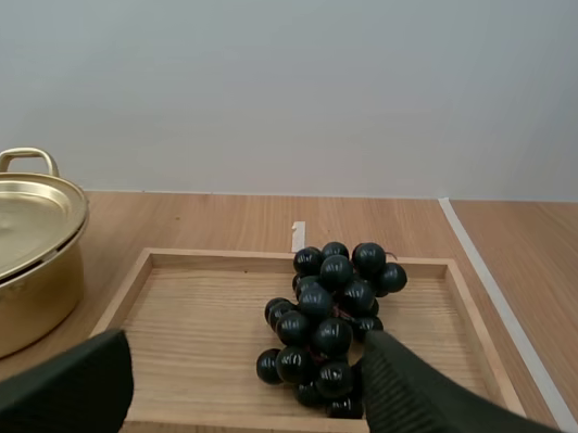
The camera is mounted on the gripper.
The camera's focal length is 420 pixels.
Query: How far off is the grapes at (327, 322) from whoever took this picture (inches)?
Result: 9.1
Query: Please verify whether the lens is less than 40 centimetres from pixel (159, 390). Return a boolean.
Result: true
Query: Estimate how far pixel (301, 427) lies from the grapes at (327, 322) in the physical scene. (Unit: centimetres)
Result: 5.6
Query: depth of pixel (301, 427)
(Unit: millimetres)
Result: 214
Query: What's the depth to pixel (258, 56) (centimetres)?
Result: 41.8
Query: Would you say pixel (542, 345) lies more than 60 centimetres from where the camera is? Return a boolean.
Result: false
